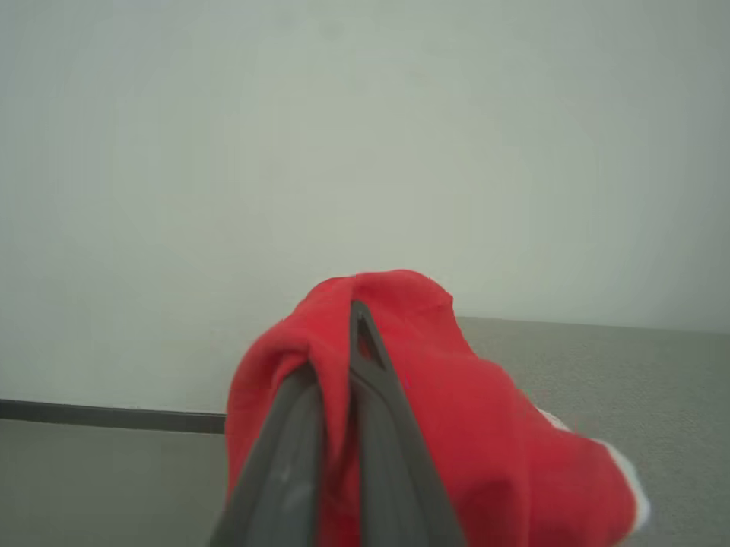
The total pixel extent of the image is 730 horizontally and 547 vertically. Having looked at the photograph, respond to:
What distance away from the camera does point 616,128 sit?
0.478m

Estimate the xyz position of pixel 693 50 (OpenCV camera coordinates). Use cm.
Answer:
(38.0, -25.8, 43.7)

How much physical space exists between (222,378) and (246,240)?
10.68 inches

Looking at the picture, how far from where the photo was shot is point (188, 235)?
55.1 cm

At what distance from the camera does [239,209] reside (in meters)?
0.536

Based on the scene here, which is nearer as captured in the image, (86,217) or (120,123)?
(120,123)

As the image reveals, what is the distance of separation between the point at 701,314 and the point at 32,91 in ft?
3.332

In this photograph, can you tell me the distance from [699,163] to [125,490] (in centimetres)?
98.6

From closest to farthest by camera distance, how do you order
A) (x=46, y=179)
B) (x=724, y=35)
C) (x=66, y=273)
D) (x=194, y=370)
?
(x=724, y=35) → (x=46, y=179) → (x=66, y=273) → (x=194, y=370)

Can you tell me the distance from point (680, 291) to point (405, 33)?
0.552 metres

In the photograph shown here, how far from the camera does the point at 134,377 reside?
658 millimetres

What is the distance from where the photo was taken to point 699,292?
577mm

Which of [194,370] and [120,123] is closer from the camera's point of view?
[120,123]

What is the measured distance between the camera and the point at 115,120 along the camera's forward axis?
487mm

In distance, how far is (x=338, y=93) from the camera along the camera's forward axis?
1.556 feet

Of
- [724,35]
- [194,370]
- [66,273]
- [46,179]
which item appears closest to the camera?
[724,35]

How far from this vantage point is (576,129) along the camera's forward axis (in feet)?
1.585

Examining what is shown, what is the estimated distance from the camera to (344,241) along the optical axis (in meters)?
0.555

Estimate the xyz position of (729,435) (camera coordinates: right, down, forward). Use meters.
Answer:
(0.342, 0.151, 0.330)

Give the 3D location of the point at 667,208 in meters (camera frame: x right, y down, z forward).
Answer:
(0.418, -0.089, 0.519)

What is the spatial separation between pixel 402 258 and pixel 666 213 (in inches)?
14.43

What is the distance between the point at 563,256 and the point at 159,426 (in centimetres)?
77.4

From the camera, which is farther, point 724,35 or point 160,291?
point 160,291
